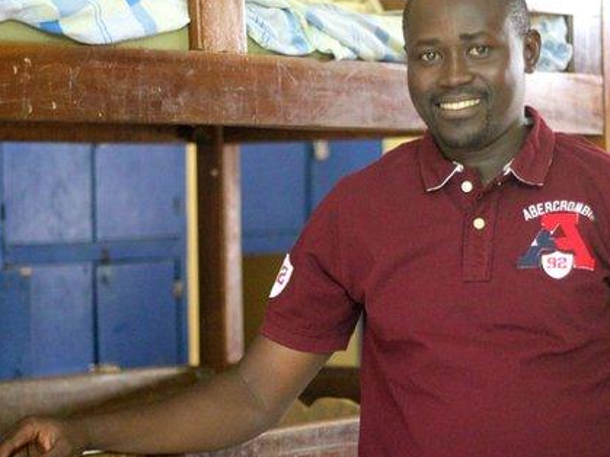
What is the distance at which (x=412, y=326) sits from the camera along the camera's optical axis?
1686 millimetres

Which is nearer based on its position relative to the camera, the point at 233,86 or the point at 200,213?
the point at 233,86

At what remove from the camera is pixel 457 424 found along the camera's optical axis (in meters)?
1.65

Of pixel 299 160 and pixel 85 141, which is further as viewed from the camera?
pixel 299 160

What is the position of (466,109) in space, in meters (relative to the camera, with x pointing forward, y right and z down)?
(1.70, 0.22, -0.16)

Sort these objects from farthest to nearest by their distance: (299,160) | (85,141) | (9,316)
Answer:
(299,160), (9,316), (85,141)

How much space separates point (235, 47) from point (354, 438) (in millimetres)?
759

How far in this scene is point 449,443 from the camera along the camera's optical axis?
1.66 meters

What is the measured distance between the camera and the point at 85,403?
3197 millimetres

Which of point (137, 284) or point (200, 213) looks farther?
point (137, 284)

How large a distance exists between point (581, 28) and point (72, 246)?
8.63 ft

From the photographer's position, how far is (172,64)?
82.2 inches

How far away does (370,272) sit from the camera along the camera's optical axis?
5.74 ft

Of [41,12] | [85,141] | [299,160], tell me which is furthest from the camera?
[299,160]

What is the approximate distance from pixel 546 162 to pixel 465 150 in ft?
0.38

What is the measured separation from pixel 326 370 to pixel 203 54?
179 centimetres

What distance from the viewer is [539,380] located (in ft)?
5.35

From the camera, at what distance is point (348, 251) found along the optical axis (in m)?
1.78

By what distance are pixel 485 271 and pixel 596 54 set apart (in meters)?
1.21

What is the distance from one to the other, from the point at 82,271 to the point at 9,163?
525 mm

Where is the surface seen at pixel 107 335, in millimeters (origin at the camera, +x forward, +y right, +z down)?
(4979, -784, 424)

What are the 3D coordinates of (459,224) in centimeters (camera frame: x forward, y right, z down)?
(168, 21, 0)

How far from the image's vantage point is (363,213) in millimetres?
1773
